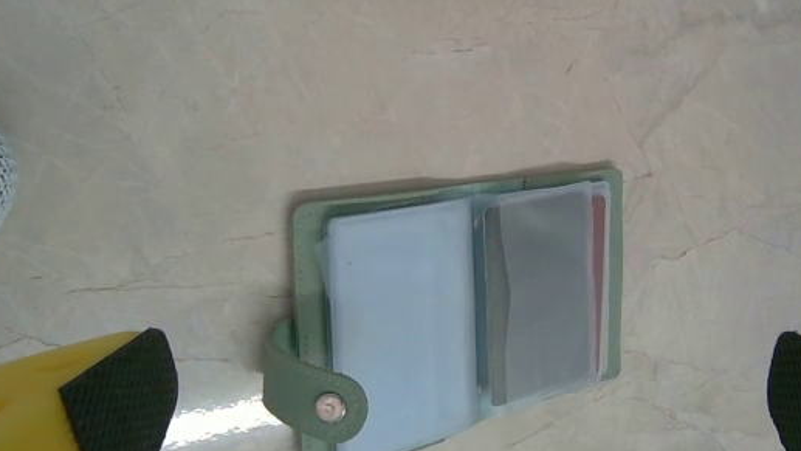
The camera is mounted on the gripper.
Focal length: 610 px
Q1. For my lab report, what is the width of the card holder at x=305, y=357?
A1. 9.8 cm

Q2. how far away is the card holder at x=305, y=357 from the camera in this shot
A2. 21.4 cm

